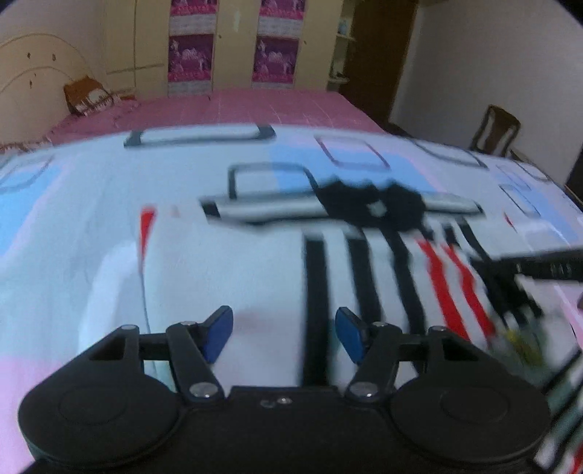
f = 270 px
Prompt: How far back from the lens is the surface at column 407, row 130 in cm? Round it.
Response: The surface at column 407, row 130 sits 280 cm from the camera.

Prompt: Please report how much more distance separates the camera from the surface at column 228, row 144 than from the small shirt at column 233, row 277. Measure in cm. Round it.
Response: The surface at column 228, row 144 is more remote from the camera than the small shirt at column 233, row 277 by 19 cm.

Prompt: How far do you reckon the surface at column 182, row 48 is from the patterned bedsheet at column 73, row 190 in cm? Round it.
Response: The Euclidean distance from the surface at column 182, row 48 to the patterned bedsheet at column 73, row 190 measures 223 cm.

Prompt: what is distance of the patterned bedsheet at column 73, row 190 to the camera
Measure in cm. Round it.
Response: The depth of the patterned bedsheet at column 73, row 190 is 24 cm.

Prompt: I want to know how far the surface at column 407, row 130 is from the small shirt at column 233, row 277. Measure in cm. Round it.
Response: A string stretched from the surface at column 407, row 130 to the small shirt at column 233, row 277 would measure 336 cm.

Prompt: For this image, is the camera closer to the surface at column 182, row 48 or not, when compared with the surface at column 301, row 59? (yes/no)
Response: Yes.

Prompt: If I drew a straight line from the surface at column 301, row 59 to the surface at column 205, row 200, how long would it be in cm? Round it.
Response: The estimated distance from the surface at column 205, row 200 to the surface at column 301, row 59 is 243 cm.

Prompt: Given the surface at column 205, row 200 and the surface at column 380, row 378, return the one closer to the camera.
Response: Between the surface at column 205, row 200 and the surface at column 380, row 378, the lens is nearest to the surface at column 380, row 378.

